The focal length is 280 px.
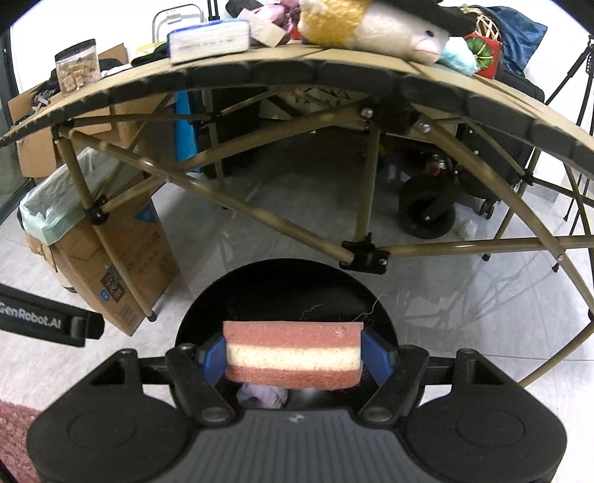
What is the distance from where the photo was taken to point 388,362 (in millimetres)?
92

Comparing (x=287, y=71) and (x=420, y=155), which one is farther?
(x=420, y=155)

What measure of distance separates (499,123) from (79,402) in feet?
0.559

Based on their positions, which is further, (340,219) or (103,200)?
(340,219)

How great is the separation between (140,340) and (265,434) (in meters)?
0.608

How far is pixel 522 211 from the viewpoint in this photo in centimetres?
16.9

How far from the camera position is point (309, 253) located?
2.323ft

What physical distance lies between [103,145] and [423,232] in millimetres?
753

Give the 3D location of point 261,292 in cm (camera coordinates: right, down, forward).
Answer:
(-4.5, 3.0, 34.0)

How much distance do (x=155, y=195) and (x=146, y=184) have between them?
2.431 ft

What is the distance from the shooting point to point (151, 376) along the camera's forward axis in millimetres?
83

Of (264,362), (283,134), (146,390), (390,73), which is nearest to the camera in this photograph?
(390,73)

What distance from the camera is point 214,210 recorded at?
0.830 meters

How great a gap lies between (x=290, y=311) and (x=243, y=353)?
9.86 inches

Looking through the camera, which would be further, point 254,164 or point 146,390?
point 254,164

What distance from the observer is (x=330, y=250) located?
10.46 inches

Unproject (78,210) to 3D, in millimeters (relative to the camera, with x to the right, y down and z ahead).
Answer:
(-350, -92, 328)

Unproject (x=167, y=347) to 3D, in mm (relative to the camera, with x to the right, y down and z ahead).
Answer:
(-279, 168, 526)

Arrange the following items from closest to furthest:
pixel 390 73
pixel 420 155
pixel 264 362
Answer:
1. pixel 390 73
2. pixel 264 362
3. pixel 420 155

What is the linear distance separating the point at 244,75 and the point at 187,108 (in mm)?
878

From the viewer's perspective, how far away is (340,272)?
304mm

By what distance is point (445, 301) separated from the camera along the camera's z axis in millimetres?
607

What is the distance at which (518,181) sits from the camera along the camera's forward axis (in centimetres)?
69.2
